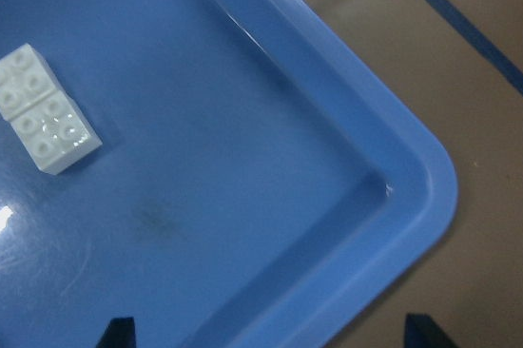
- the block at (48, 121) physical width: 0.03 meters.
- the block at (48, 121) depth: 0.23 meters.
